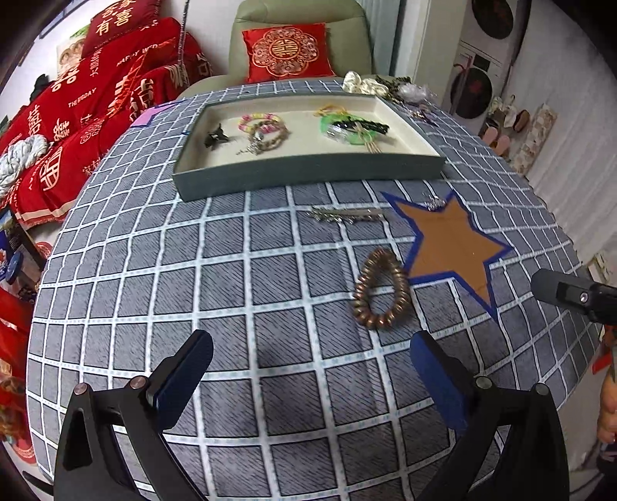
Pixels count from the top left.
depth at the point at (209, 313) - 14.9 cm.
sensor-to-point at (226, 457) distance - 9.8 cm.
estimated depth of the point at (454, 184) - 24.7 cm.
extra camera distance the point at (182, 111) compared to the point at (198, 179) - 17.6 cm.
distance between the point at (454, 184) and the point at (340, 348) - 24.5 cm.
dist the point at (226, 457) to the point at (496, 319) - 22.3 cm.
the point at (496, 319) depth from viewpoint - 15.1 cm.
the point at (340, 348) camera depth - 14.0 cm.
